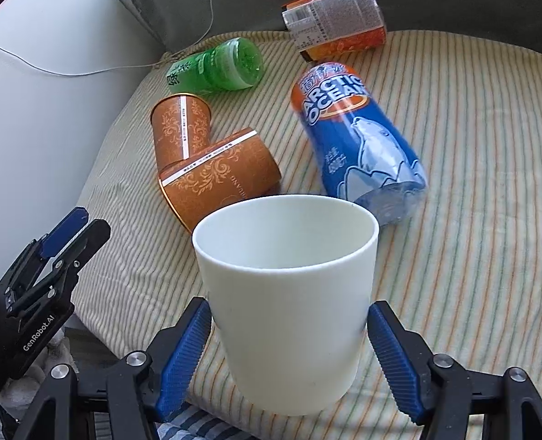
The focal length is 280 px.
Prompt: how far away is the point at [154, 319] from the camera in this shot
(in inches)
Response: 9.5 inches.

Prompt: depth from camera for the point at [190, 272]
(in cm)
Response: 24.6 centimetres.

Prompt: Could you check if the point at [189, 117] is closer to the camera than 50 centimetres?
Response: Yes.

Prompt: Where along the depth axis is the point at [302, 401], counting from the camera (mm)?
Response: 104 millimetres.

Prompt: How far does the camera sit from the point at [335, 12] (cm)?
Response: 21.7 centimetres.

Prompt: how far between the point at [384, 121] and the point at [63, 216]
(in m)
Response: 0.551 metres.

